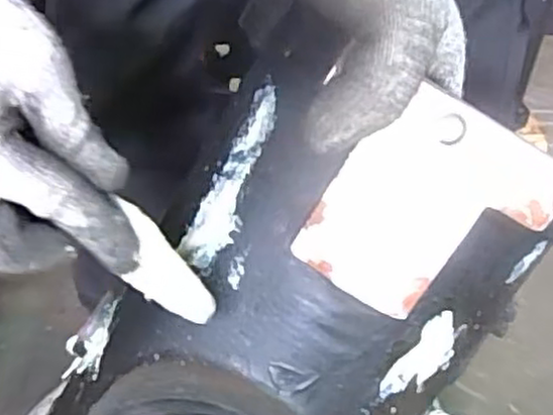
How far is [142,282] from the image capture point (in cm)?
31.7

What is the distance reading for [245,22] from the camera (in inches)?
13.66

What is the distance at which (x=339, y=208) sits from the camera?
0.928 feet

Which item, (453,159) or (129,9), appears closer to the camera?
(453,159)

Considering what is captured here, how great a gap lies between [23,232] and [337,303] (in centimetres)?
14.0

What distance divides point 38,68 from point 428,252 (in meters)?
0.18

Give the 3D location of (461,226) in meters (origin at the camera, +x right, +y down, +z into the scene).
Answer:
(0.071, 0.007, 0.283)

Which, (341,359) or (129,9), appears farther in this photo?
(129,9)

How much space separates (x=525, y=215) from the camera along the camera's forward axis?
10.93 inches

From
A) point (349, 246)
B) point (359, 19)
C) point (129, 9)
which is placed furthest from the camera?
point (129, 9)

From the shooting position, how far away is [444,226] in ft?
0.93

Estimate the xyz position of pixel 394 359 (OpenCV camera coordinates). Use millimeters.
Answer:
(50, 65, 313)

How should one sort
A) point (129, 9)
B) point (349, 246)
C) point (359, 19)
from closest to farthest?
1. point (359, 19)
2. point (349, 246)
3. point (129, 9)

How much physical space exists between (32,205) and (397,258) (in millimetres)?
152

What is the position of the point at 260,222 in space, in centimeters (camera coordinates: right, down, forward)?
(-0.7, 0.6, 30.6)

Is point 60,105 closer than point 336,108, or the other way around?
point 336,108

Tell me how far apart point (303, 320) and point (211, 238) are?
0.06m

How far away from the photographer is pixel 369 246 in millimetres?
285

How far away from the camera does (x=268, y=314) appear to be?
305mm

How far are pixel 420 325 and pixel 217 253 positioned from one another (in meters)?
0.09

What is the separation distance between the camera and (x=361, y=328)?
0.30 meters

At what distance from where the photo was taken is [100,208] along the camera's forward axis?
30.6cm

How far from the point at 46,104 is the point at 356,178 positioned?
136mm
